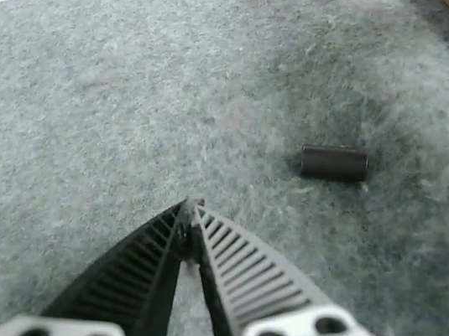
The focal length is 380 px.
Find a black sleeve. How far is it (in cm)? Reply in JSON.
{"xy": [335, 162], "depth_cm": 20.5}
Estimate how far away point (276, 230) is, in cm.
20.3
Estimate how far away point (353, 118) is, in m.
0.234
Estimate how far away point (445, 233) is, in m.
0.185
